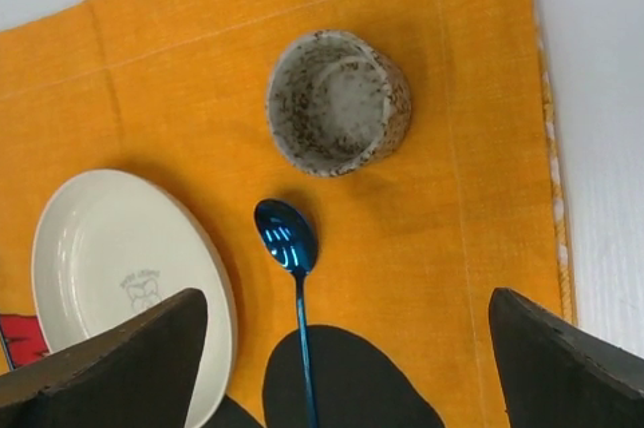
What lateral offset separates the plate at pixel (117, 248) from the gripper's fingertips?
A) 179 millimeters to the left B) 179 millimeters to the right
A
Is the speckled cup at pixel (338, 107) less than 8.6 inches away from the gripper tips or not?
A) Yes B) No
A
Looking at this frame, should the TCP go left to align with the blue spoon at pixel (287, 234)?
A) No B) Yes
B
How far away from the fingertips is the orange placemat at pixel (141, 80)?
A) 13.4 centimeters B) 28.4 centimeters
B
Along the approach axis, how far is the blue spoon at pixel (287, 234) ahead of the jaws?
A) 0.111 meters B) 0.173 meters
A
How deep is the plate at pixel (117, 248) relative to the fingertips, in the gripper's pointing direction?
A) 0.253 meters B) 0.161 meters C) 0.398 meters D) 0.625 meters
B
